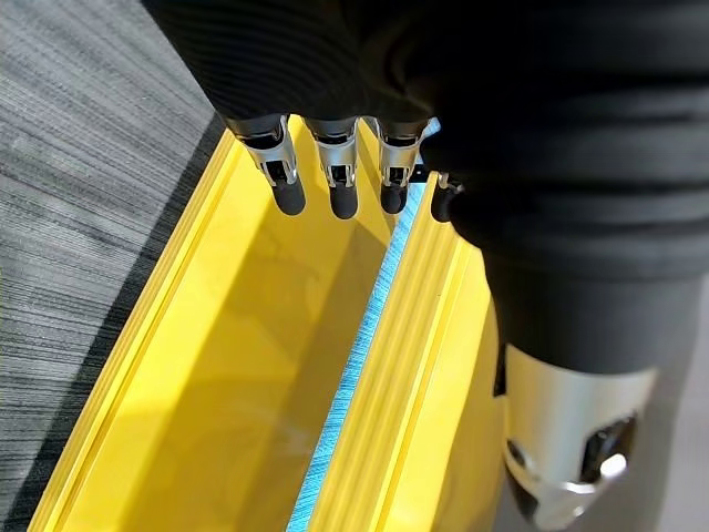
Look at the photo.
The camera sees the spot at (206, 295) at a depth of 55.2 centimeters.
